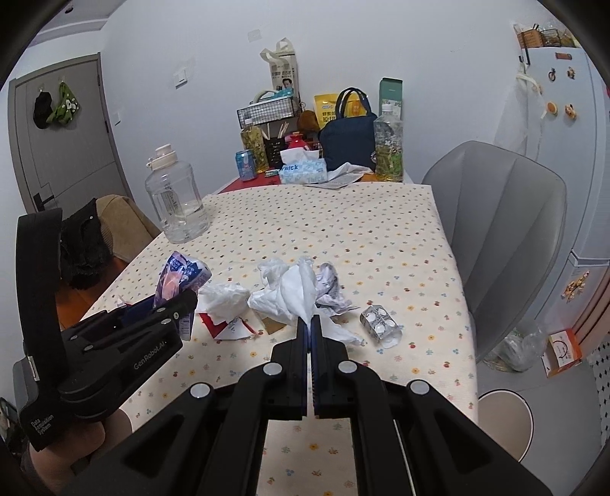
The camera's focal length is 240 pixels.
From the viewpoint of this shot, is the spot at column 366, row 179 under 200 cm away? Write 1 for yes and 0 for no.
1

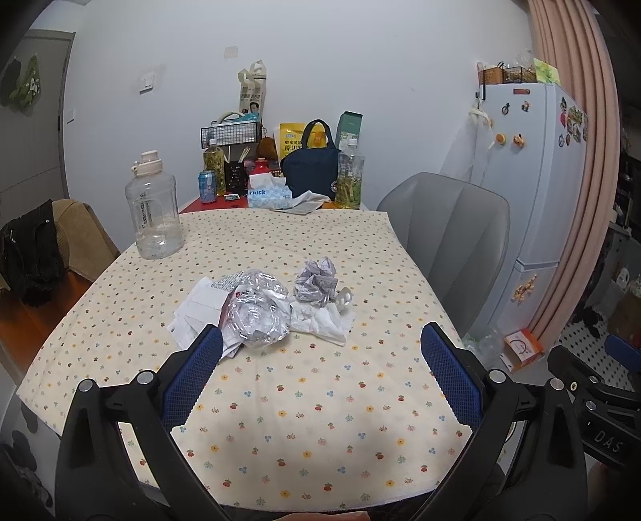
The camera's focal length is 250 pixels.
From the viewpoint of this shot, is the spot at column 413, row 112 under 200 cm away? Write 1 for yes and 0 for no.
1

